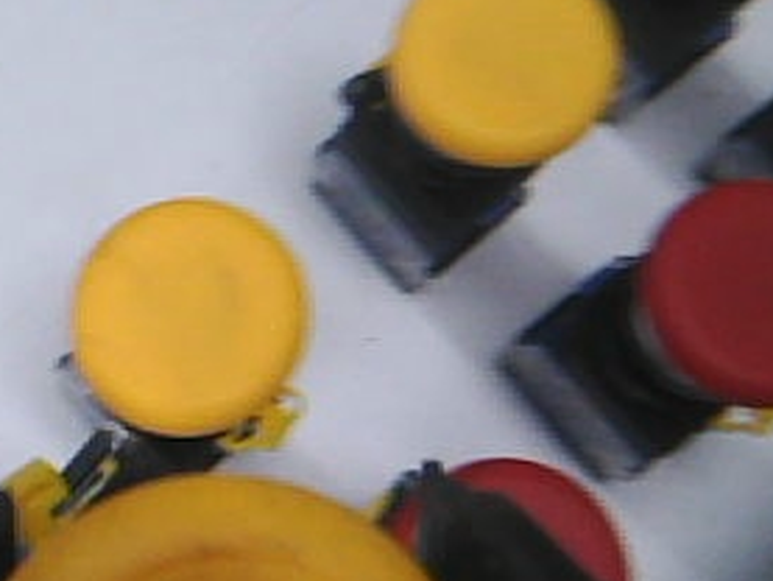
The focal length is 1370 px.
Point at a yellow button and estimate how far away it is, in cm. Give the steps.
Position in the image: (503, 62)
Endpoints: (389, 60), (620, 60)
Apparent size = 620 - 389 = 231 px
Actual size ≈ 3.9 cm
Depth = focal length × actual size / apparent size = 1370 × 3.9 / 231 = 23.1 cm
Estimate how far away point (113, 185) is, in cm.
29.6
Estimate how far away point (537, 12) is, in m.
0.230
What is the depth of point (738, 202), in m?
0.224
